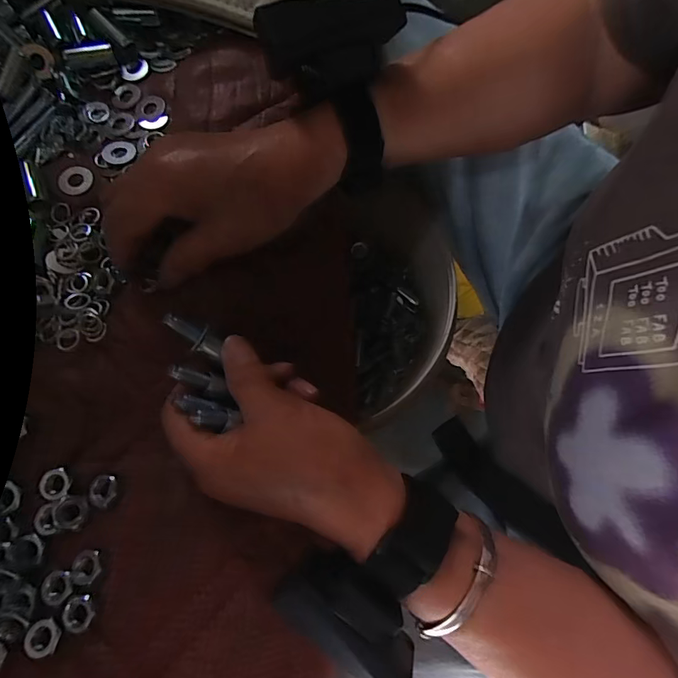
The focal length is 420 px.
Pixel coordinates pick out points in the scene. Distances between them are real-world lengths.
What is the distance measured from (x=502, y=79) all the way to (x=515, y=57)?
0.041 feet

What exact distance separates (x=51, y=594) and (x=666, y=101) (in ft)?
1.22

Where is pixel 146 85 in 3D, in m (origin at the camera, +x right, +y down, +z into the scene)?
(-0.138, -0.182, 0.304)

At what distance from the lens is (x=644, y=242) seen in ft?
0.62

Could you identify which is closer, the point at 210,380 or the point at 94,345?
the point at 210,380

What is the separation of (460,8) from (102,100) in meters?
1.04

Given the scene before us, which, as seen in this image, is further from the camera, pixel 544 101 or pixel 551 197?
pixel 551 197

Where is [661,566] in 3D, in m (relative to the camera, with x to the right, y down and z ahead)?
(0.120, 0.085, 0.157)

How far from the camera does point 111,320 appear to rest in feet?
0.83

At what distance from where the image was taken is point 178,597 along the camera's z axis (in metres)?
0.22

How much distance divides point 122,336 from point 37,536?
0.371 feet

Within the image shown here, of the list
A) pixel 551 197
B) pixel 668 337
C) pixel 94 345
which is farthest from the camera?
pixel 551 197

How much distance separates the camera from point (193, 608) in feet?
0.72

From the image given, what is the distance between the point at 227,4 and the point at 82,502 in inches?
13.11

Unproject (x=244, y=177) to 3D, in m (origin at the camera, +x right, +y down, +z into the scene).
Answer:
(-0.047, -0.081, 0.211)

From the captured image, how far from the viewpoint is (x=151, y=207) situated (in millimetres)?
213

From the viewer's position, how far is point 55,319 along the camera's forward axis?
0.26 metres

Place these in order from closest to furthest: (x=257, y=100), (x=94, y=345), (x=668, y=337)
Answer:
(x=668, y=337), (x=94, y=345), (x=257, y=100)

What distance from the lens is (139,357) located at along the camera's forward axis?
0.814 feet

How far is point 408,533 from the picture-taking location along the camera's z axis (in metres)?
0.19

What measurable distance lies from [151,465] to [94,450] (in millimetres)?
33

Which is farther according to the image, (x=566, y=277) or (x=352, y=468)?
(x=566, y=277)

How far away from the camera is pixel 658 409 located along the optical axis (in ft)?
0.54
